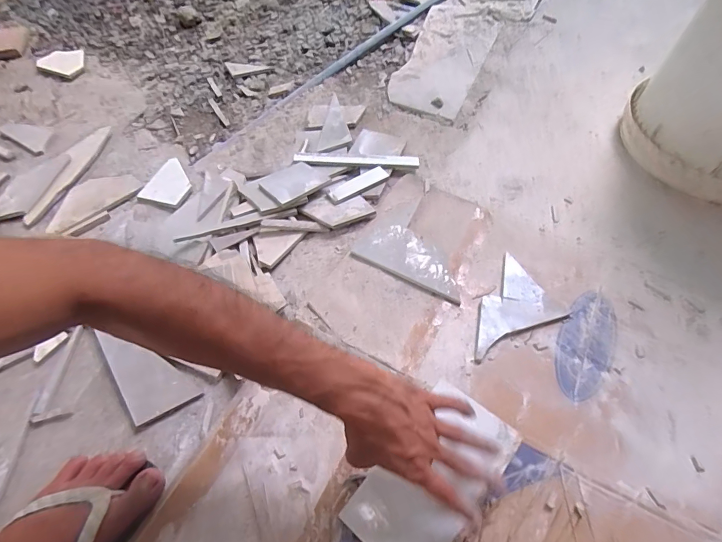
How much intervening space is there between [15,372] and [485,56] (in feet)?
3.603

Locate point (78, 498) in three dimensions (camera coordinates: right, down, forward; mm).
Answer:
(-307, 247, 445)

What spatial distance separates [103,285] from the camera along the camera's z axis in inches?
11.23

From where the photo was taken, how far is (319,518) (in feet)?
1.512

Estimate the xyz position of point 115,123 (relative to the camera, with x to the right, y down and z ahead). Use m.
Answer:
(-0.541, -0.326, 0.905)

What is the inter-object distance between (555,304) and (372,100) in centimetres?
58.4

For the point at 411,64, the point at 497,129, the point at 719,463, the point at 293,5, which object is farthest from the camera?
the point at 293,5

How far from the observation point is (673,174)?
704 millimetres

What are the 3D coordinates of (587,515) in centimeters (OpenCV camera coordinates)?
(25.0, 27.0, 45.3)

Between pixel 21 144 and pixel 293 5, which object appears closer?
pixel 21 144

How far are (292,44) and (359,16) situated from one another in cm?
23.0

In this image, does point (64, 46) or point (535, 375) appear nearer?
point (535, 375)

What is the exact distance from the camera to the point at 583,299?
0.608 m

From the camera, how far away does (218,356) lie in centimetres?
33.2

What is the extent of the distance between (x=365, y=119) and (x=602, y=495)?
0.752m

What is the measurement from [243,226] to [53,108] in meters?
0.642

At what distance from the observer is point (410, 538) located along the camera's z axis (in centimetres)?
43.6

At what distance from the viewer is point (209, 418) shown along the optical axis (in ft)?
1.742

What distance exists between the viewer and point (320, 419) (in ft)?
1.716

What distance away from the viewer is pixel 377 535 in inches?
17.34

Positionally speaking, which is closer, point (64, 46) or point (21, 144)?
point (21, 144)

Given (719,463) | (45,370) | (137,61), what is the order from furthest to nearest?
(137,61) → (45,370) → (719,463)

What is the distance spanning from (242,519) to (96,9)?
1.396 meters
